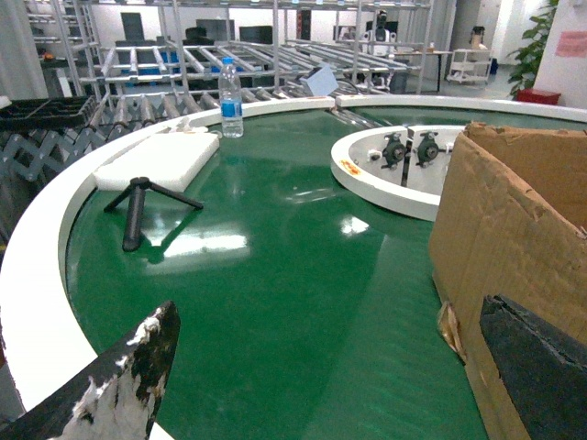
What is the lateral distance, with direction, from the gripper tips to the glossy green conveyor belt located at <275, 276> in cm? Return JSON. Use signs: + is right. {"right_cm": -4.3}
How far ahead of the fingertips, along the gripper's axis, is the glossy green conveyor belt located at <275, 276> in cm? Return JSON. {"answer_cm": 32.1}
